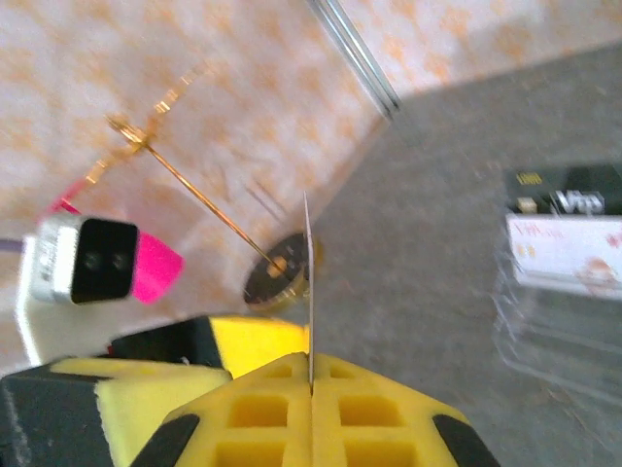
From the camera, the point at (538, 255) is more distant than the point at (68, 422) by 17 centimeters.
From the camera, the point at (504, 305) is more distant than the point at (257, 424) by 27 centimeters.
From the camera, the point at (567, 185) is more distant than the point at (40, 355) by 9 centimeters.
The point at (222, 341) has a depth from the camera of 23 centimeters.
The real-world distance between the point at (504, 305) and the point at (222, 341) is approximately 25 centimeters.
